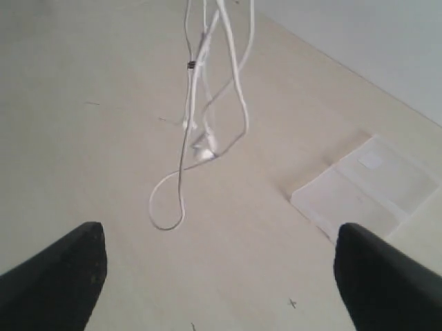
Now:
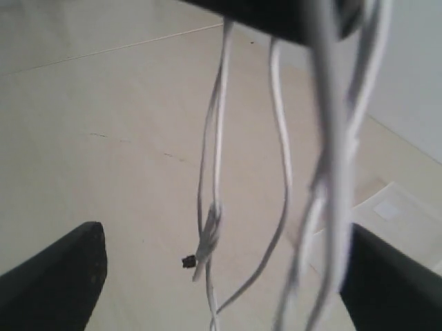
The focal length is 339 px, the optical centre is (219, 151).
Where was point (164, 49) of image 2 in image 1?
[151, 13]
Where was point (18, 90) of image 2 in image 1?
[7, 62]
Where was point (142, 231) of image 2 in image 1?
[143, 191]
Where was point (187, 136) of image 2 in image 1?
[179, 100]
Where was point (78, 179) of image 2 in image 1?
[77, 146]
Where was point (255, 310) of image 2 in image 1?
[250, 254]
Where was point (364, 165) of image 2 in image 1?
[351, 119]
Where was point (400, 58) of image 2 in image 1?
[384, 12]
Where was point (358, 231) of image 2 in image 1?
on the gripper
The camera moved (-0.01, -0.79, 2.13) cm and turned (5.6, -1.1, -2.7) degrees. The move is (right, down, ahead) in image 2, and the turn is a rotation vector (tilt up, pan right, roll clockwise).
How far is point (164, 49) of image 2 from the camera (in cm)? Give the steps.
Match in image 1: (151, 13)
Lens distortion: small
Corrected for the turn = (151, 13) rotated by (-5.6, 1.1, 2.7) degrees = (166, 48)
Disparity in x = 166 - 164 = 2 px, too small to triangulate
Depth ~ 76.9 cm
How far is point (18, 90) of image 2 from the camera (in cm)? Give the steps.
Match in image 1: (7, 62)
Lens distortion: small
Corrected for the turn = (7, 62) rotated by (-5.6, 1.1, 2.7) degrees = (24, 88)
Disparity in x = 24 - 18 = 6 px, too small to triangulate
Depth ~ 63.1 cm
